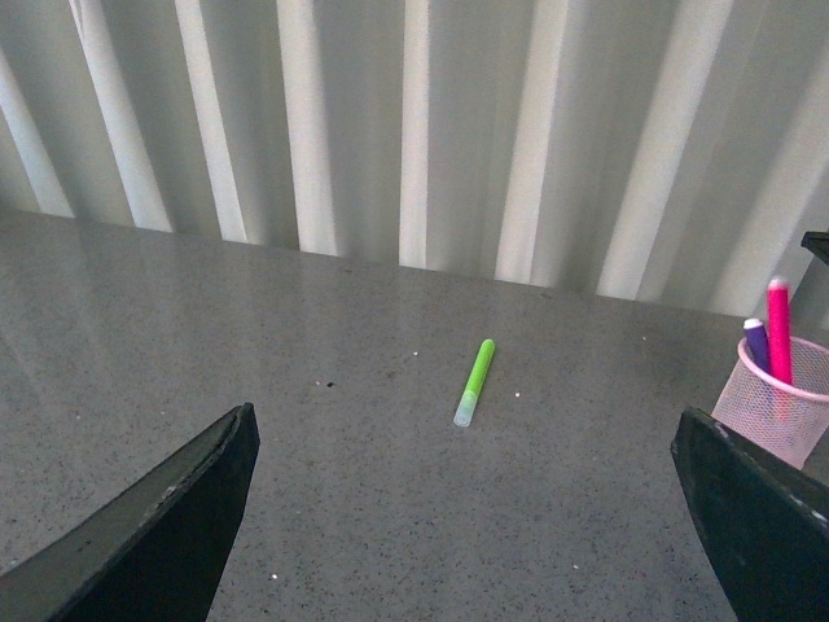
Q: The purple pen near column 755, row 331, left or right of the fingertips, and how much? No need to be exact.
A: Approximately 284 millimetres to the right.
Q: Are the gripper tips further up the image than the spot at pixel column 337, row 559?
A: Yes.
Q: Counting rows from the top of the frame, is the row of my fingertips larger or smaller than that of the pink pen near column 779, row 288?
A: The row number is larger for the fingertips.
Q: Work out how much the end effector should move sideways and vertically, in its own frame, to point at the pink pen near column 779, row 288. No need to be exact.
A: It's 275 millimetres to the right and 109 millimetres down in the gripper's frame.
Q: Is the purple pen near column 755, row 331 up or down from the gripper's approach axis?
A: Go down.
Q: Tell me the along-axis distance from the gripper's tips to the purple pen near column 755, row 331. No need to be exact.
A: I'd say 296 millimetres.
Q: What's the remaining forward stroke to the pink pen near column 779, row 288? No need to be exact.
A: It's 278 millimetres.
